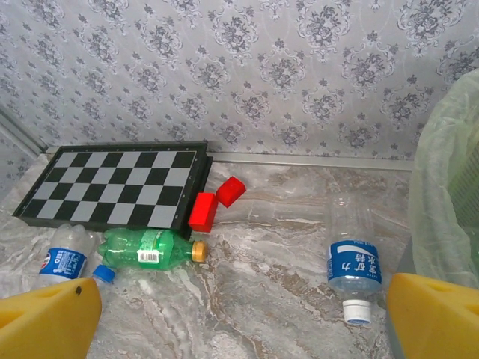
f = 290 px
Relative to my gripper, is the blue-labelled bottle at [353, 256] on the left or the right?
Answer:
right
Where's the green plastic bottle at [160, 250] relative to the claw, left or right?
Answer:
left
How much up or down, in gripper terms, separates the jaws' aim from the white cap?
Answer:
204 millimetres down
How far forward must the end effector still travel before its fingertips come level with the white cap?
Answer:
166 millimetres
How far is it, along the gripper's heading, from the fingertips to the blue-labelled bottle at [353, 256]?
Answer:
207 millimetres
Give me the side offset to the white cap, measured from the fingertips.
Answer:
132 millimetres right
